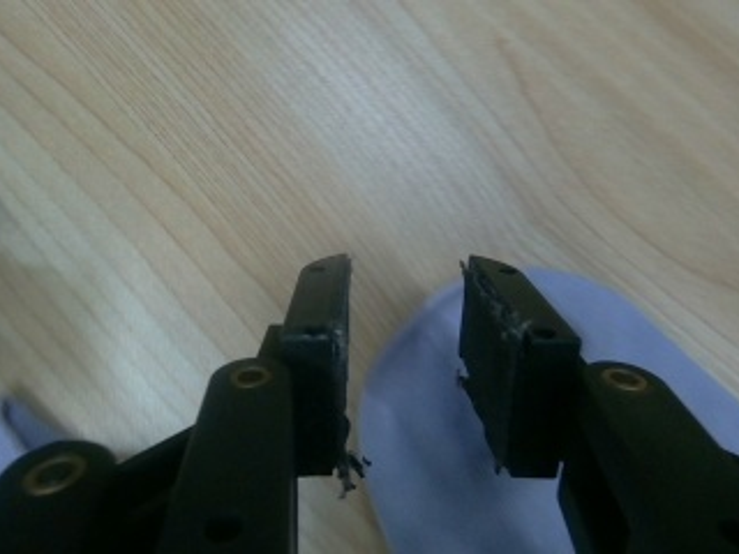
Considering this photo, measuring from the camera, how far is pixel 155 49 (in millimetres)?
144

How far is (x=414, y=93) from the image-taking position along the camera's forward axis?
0.473 feet

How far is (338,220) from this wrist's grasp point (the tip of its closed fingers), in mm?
36

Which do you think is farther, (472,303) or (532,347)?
(472,303)

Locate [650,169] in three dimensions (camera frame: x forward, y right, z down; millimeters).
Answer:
(143, 79, -30)

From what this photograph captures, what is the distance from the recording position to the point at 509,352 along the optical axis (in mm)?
79

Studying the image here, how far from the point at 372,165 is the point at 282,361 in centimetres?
7.9

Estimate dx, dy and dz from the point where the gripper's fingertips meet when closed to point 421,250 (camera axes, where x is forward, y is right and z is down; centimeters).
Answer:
(2.4, 0.8, -1.4)

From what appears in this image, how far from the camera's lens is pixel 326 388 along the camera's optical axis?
7.6cm

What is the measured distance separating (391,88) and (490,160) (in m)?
0.04

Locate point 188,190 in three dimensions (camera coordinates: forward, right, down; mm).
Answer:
(137, -50, -24)

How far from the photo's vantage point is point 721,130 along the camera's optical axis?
145 millimetres

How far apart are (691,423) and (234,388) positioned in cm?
5.8

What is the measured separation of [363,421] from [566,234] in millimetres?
74

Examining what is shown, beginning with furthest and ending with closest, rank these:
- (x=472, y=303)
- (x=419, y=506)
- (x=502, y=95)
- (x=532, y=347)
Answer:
(x=502, y=95) → (x=419, y=506) → (x=472, y=303) → (x=532, y=347)

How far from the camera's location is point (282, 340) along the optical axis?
75 mm

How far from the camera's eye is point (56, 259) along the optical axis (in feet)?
0.43

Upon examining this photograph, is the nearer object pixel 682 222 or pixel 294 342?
pixel 294 342

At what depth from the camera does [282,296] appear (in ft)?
0.43

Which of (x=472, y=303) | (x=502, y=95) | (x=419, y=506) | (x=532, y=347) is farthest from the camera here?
(x=502, y=95)

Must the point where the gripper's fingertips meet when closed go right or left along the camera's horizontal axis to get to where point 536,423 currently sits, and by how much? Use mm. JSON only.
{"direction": "right", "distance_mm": 20}

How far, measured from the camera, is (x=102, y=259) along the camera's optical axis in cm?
13.3

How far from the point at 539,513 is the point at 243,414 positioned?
0.09 metres

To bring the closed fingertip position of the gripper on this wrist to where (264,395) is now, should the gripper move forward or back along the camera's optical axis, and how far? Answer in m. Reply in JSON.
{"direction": "back", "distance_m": 0.045}

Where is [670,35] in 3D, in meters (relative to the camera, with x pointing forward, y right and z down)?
(0.150, 0.090, -0.072)

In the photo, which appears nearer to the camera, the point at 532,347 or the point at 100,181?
the point at 532,347
